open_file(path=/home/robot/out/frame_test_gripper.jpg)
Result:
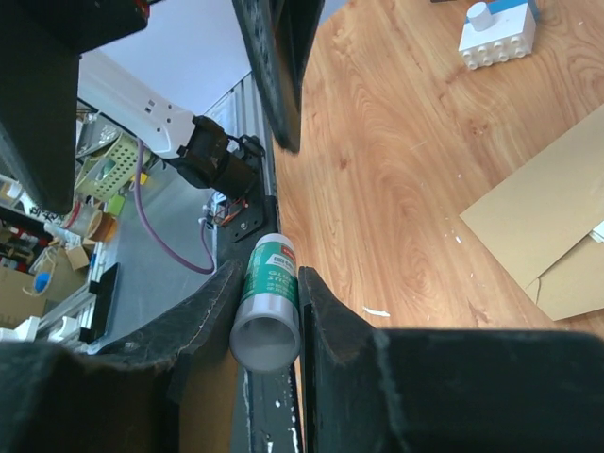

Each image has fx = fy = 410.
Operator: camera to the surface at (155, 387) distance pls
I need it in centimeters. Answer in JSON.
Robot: {"value_cm": 5.3}
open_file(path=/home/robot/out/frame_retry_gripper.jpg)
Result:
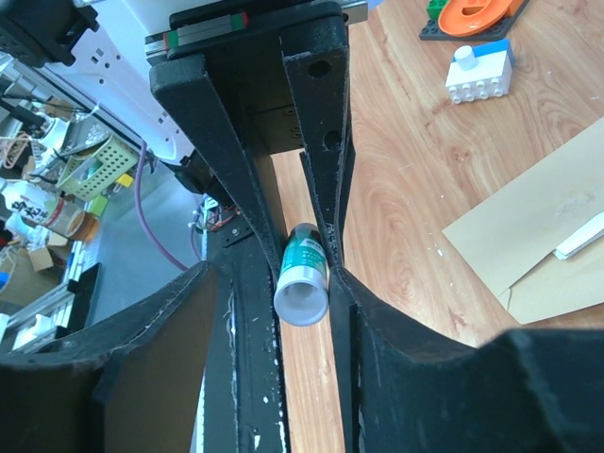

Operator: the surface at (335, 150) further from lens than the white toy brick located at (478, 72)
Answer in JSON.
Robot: {"value": false}
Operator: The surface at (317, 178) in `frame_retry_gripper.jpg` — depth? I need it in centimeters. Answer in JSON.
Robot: {"value_cm": 16.9}
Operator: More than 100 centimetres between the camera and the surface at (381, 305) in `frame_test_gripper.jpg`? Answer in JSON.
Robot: {"value": false}
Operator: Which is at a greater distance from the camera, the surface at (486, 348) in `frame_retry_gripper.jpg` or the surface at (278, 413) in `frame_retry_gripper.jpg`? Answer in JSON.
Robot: {"value": "surface at (278, 413) in `frame_retry_gripper.jpg`"}
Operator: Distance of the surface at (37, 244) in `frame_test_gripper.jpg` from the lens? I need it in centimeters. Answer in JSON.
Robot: {"value_cm": 436.0}
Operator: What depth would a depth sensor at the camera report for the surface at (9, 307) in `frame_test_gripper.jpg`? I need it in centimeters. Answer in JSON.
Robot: {"value_cm": 331.7}
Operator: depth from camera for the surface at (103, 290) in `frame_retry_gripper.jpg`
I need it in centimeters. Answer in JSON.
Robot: {"value_cm": 80.2}
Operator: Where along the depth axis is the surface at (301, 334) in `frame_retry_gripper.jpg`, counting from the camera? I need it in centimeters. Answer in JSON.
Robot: {"value_cm": 48.2}
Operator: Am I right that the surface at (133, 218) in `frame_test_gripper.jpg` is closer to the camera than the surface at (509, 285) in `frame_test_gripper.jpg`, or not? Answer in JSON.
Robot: {"value": false}
